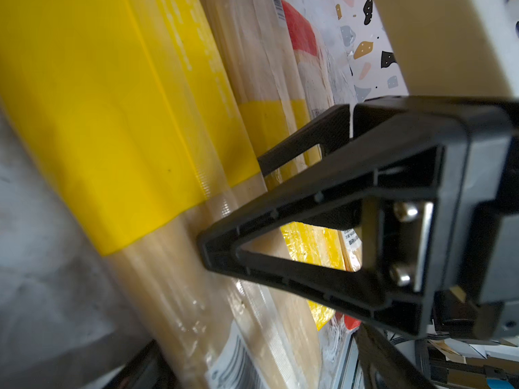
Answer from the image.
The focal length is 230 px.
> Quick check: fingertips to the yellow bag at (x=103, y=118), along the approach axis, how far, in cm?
roughly 1.3 cm
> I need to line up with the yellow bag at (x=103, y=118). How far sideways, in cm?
left: 4.9 cm
